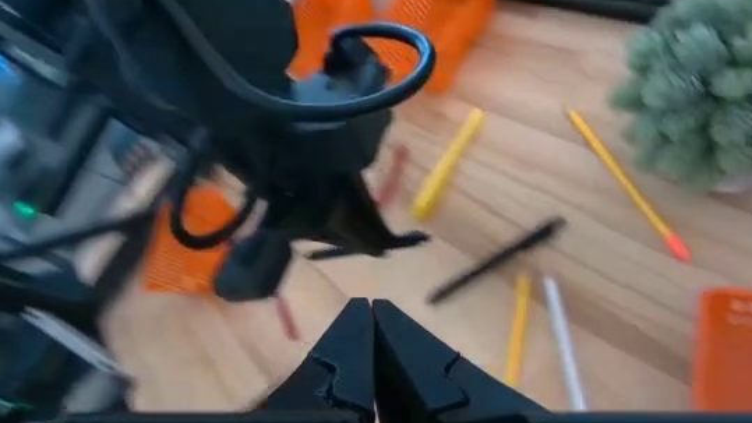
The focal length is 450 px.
Query: Compute the lateral displacement of the orange bin @ 735,387 from the center of the fingertips. [m] Reply in plain English.
Result: Around 0.260 m right.
Query: In your own frame, how far and which ways do you need to move to touch the small potted plant, in m? Reply in plain English.
Result: Move the gripper 0.214 m right, 0.042 m up and 0.192 m forward.
Query: my fingertips and the black pen @ 544,233, less than 0.23 m apart? (yes/no)
Result: No
Query: Need the left-right offset of the yellow pencil @ 674,242 wrt the fingertips. [m] Reply in plain English.
Result: Best guess: 0.253 m right.
Query: Which vertical way does the arm shift, in its camera's picture, to aim straight at the orange bin @ 735,387? Reply in plain English.
Result: Go down to aim at the orange bin @ 735,387.
